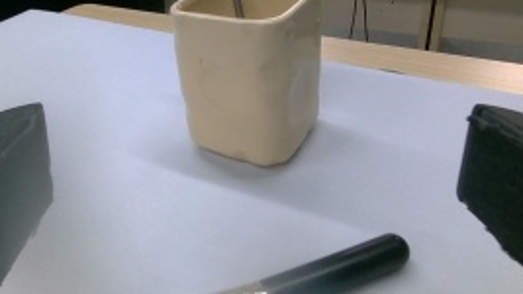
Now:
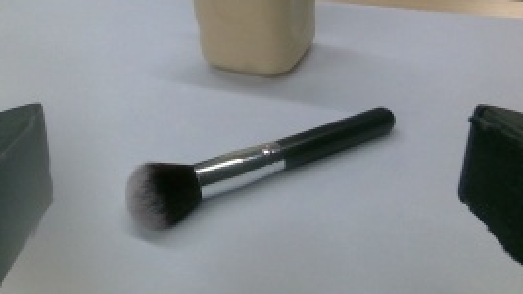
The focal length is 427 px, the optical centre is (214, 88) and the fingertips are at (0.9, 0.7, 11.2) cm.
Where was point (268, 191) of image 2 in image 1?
out of view
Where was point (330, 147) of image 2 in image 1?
[327, 290]
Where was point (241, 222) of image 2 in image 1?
out of view
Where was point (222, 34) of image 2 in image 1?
[211, 117]
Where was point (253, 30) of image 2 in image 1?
[246, 118]
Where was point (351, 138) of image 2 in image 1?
[355, 277]
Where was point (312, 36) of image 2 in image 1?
[315, 115]
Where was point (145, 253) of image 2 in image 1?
out of view
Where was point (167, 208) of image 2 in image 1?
out of view
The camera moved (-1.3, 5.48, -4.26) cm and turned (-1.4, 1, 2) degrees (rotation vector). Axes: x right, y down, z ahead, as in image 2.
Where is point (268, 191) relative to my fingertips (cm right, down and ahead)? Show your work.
In image 1: out of view, so can't triangulate
Estimated depth ~ 23.6 cm
Right of the camera = (x - centre x) * depth / focal length = (268 - 214) * 23.6 / 427 = 3.0 cm
Down from the camera = (y - centre y) * depth / focal length = (191 - 88) * 23.6 / 427 = 5.7 cm
Offset = (right, down, depth) - fingertips = (3.0, 5.7, 23.6) - (0.9, 0.7, 11.2) = (2.1, 5.0, 12.4) cm
Is that point where the fingertips would close? no
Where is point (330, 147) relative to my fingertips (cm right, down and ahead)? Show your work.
In image 1: (327, 290)
Lens distortion: small
With the camera's turn undone = (327, 290) rotated by (1.4, -1, -2) degrees = (325, 273)
Shift in y = 273 - 147 = 126 px
Pixels from centre = 273 - 88 = 185 px
Depth = (focal length * move down - pixels from centre * move ahead) / shift = (427 * 5.48 - 185 * (-4.26)) / 126 = (2339.96 - (-788.1)) / 126 = 3128.06 / 126 = 24.8 cm
Right of the camera = (x - centre x) * depth / focal length = (330 - 214) * 24.8 / 427 = 6.7 cm
Down from the camera = (y - centre y) * depth / focal length = (147 - 88) * 24.8 / 427 = 3.4 cm
Offset = (right, down, depth) - fingertips = (6.7, 3.4, 24.8) - (0.9, 0.7, 11.2) = (5.8, 2.7, 13.6) cm
Is that point where the fingertips would close? no
